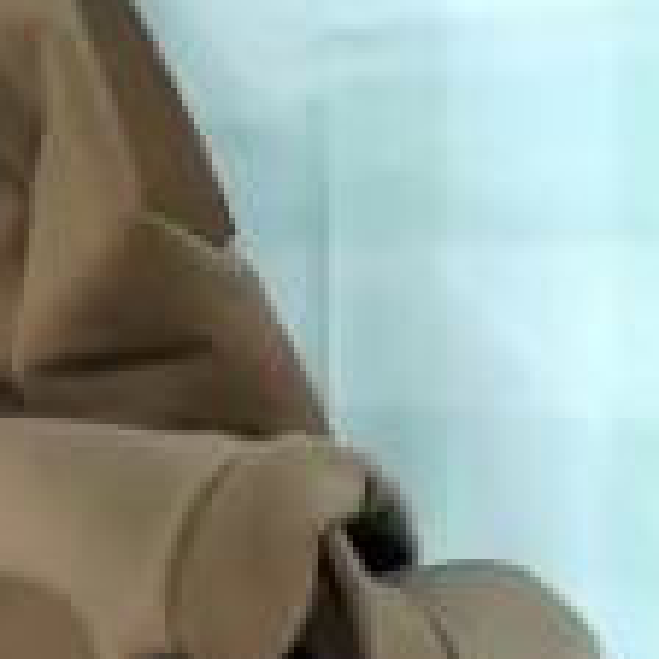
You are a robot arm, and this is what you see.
Question: How far away from the viewer does the surface at (55, 61) sit? Reply in plain English.
Answer: That's 0.324 metres.

Question: What's the camera's distance to the surface at (132, 379)? Reply in plain English.
Answer: That's 0.327 metres.

Question: Distance of the surface at (638, 644) from the lens? Reply in plain English.
Answer: 0.315 metres or so.

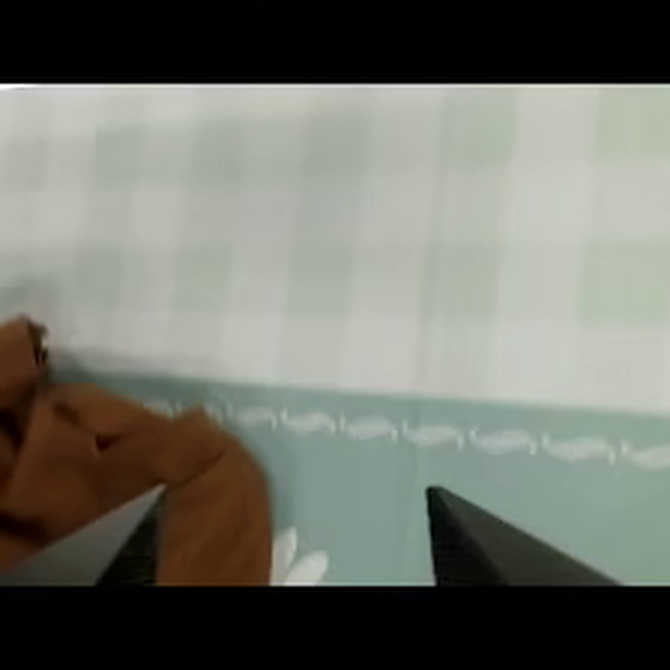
Question: How far away from the viewer does the surface at (297, 432) sit? Reply in plain English.
Answer: That's 0.386 metres.

Question: What's the camera's distance to the surface at (396, 351)? Reply in plain English.
Answer: That's 0.373 metres.

Question: Distance of the surface at (590, 180) from the lens? Reply in plain English.
Answer: 0.350 metres or so.

